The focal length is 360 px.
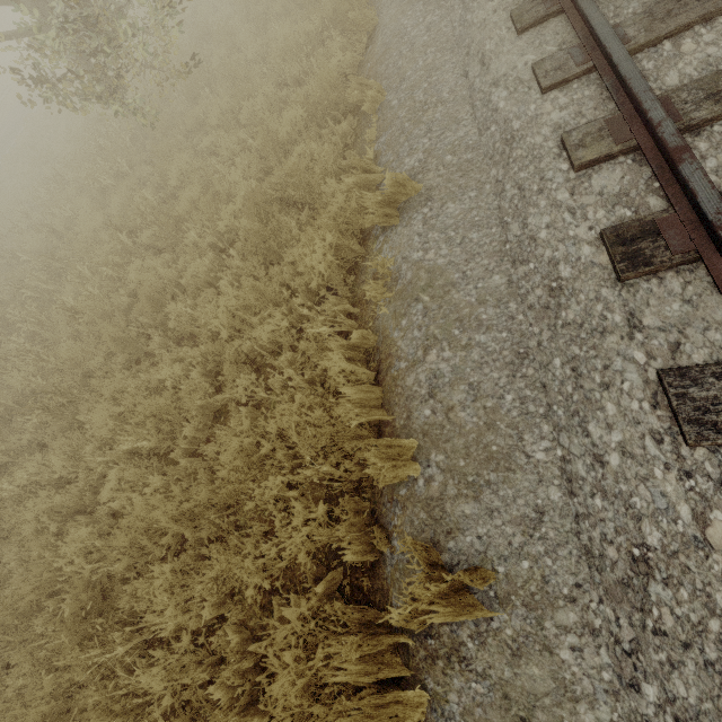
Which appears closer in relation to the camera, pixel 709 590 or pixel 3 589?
pixel 709 590

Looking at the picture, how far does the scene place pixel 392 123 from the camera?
4402 millimetres

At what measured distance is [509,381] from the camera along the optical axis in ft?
8.23

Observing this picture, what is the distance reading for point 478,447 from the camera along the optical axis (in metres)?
2.43

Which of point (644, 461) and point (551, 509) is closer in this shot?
point (644, 461)

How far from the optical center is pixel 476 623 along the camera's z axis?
207cm

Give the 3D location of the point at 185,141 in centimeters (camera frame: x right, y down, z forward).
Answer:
(-376, -470, 774)

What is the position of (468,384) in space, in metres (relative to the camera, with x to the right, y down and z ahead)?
(0.79, 0.17, 2.63)

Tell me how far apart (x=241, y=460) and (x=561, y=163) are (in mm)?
3709

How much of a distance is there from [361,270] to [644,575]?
3.49 m

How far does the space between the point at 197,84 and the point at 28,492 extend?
30.3ft

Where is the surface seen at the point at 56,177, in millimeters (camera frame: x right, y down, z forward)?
(-8586, -5177, 10195)

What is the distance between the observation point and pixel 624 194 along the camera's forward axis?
2.50m

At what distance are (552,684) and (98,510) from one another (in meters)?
5.03

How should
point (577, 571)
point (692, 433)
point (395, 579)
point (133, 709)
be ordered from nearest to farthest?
point (692, 433)
point (577, 571)
point (395, 579)
point (133, 709)

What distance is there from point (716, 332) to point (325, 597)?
3.15m

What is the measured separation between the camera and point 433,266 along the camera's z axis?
3.19 metres

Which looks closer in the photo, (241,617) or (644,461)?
(644,461)

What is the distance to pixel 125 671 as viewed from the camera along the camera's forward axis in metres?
3.38

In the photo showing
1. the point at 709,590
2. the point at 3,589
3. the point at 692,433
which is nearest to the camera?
the point at 709,590

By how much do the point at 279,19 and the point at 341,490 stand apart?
1039 cm

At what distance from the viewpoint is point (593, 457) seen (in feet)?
6.73

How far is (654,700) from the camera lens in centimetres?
162
